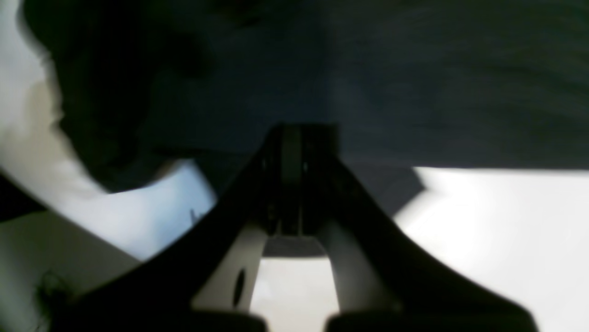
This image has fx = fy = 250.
(1) Please estimate how far the surface at (77,224) lies from the surface at (561,287). [inches] No need to be exact.
Solution: About 15 in, straight-line.
(2) depth from camera for the table at (506,222)
[inches] No need to be exact.
Solution: Estimated at 6 in.
